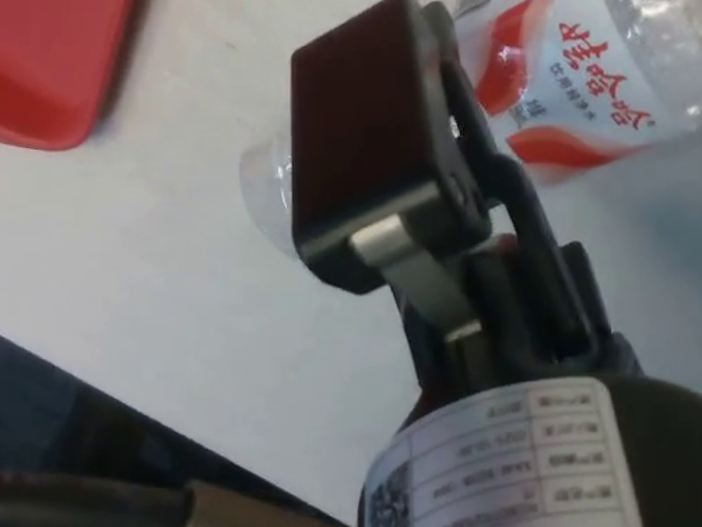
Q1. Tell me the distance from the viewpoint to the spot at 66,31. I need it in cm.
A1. 35.9cm or so.

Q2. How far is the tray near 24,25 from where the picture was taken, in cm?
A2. It's roughly 36.6cm from the lens.

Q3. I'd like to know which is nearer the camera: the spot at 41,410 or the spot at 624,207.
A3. The spot at 624,207 sits closer.

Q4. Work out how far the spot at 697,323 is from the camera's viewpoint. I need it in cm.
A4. It's about 35.5cm away.

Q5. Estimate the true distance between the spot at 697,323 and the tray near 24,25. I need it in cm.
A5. Straight line: 30.9cm.

